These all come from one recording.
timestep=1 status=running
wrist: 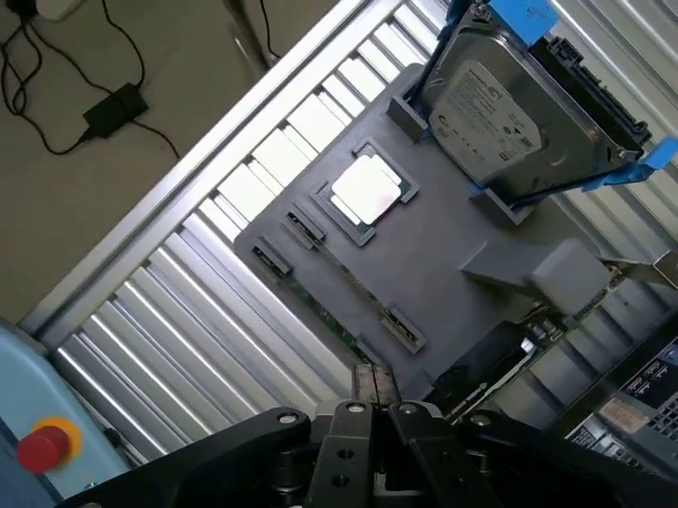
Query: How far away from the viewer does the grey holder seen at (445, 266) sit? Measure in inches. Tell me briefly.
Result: Roughly 13.0 inches.
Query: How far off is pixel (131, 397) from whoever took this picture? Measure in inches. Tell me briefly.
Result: 13.6 inches.
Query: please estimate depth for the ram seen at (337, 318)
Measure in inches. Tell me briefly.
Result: Close to 13.1 inches.
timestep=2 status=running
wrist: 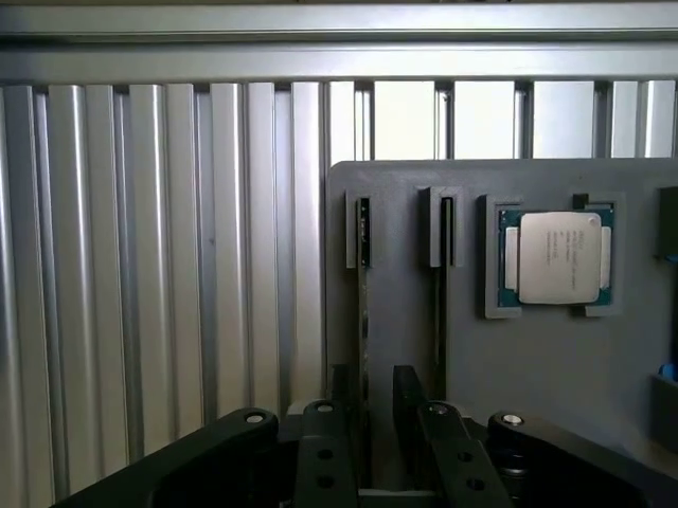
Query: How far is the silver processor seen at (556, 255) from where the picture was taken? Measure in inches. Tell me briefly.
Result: Roughly 7.4 inches from the viewpoint.
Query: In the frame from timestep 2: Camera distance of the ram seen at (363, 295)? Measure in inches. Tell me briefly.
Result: Roughly 7.5 inches from the viewpoint.
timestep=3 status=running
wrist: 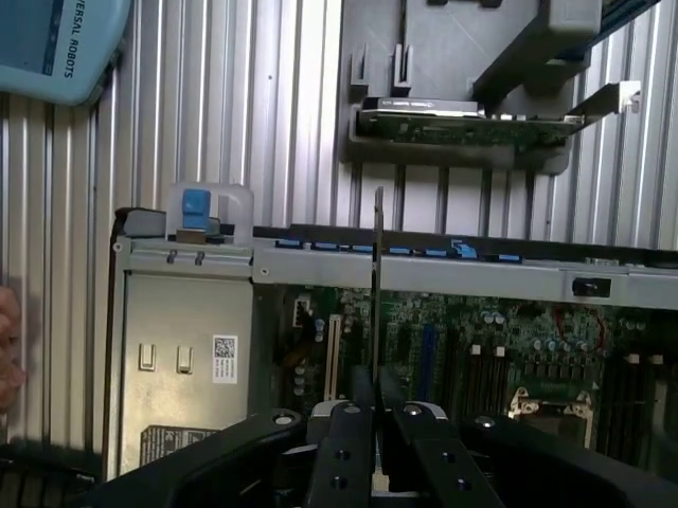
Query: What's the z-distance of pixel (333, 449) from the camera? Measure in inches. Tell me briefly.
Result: I'd say 3.5 inches.
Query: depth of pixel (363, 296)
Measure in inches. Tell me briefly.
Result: It's roughly 14.3 inches from the lens.
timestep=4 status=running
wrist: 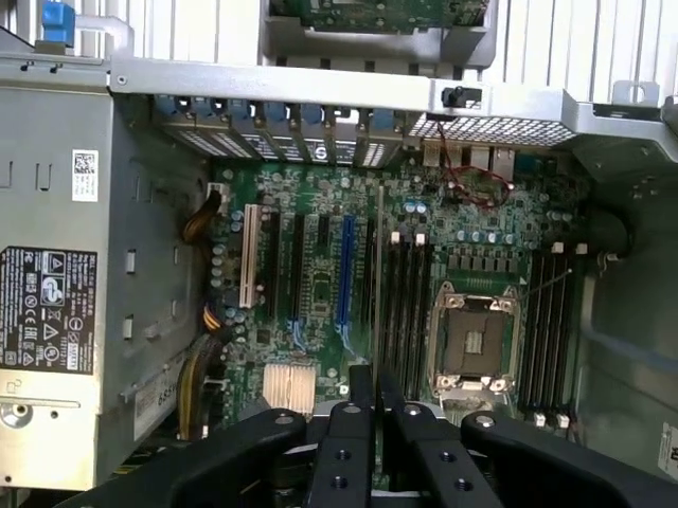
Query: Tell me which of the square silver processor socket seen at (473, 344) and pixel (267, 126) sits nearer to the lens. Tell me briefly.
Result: Pretty sure it's pixel (267, 126).
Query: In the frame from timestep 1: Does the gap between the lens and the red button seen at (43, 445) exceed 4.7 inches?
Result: yes
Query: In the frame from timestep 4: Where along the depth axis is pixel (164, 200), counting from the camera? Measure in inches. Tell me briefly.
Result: I'd say 11.0 inches.
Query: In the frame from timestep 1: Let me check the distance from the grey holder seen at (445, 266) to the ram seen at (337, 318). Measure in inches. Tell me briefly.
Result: 3.7 inches
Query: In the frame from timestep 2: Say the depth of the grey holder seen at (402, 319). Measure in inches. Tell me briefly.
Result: Somewhere near 8.0 inches.
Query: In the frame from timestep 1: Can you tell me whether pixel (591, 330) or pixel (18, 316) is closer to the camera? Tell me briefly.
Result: Pixel (591, 330), I think.
